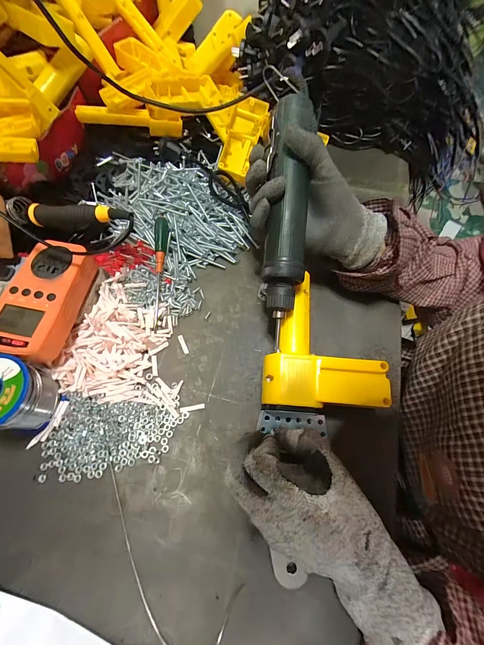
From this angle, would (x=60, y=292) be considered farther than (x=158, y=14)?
No

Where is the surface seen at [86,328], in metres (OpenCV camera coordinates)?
(-0.175, 0.006, 0.315)

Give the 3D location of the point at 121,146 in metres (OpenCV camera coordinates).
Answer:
(-0.184, -0.268, 0.425)

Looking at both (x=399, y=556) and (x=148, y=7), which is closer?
(x=399, y=556)

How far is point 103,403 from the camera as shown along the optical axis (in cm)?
29.1

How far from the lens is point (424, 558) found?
331mm

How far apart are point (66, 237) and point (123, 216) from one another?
11.1 centimetres

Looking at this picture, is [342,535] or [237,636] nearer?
[342,535]

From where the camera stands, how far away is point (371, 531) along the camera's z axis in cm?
20.2

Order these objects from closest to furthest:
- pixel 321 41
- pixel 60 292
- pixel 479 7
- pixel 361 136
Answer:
pixel 60 292 < pixel 321 41 < pixel 361 136 < pixel 479 7

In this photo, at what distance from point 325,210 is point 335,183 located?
0.025 m

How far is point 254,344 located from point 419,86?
17.28 inches

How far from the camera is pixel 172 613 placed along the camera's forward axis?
228 mm

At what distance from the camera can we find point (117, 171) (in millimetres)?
407

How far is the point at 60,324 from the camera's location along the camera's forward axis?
11.11 inches

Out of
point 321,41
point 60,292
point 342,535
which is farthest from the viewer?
point 321,41

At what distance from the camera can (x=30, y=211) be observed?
0.316 m

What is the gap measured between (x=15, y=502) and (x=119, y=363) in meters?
0.151

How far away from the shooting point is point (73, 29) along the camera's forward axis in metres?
0.365

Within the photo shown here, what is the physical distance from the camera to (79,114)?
1.290 ft

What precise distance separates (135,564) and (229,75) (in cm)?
73.9

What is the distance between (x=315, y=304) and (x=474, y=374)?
169mm

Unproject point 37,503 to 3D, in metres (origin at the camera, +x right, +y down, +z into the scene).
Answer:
(-0.191, 0.169, 0.260)
